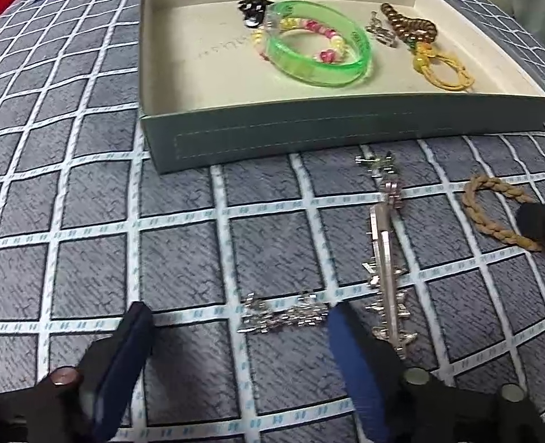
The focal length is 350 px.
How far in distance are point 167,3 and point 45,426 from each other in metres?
0.32

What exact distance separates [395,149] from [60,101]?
0.21 m

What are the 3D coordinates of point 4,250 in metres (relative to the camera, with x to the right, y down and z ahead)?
(-0.127, 0.014, 0.128)

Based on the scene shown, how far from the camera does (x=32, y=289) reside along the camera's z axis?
12.0cm

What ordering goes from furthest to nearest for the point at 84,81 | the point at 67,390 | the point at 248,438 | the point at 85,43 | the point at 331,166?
the point at 85,43
the point at 84,81
the point at 331,166
the point at 248,438
the point at 67,390

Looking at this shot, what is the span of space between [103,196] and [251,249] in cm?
7.4

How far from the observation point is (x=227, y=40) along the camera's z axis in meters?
0.23

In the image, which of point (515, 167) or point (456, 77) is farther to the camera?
point (456, 77)

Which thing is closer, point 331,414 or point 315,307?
point 331,414

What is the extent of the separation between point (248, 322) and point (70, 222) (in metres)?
0.09

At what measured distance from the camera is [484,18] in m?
0.36

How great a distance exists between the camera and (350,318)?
4.05 inches

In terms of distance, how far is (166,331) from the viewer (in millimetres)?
119

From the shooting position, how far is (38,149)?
16.3 centimetres

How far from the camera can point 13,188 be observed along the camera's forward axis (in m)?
0.15

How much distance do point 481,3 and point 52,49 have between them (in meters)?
0.60

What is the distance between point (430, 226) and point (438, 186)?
1.11 inches

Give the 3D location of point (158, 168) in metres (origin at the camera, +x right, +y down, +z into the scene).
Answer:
(-0.053, -0.025, 0.154)

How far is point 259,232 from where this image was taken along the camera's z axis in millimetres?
145

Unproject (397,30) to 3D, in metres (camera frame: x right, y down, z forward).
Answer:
(0.109, -0.160, 0.248)

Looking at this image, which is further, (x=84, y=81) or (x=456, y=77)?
(x=456, y=77)

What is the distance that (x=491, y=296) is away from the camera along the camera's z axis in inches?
5.37

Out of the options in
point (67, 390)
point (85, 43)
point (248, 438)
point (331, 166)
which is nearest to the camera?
point (67, 390)
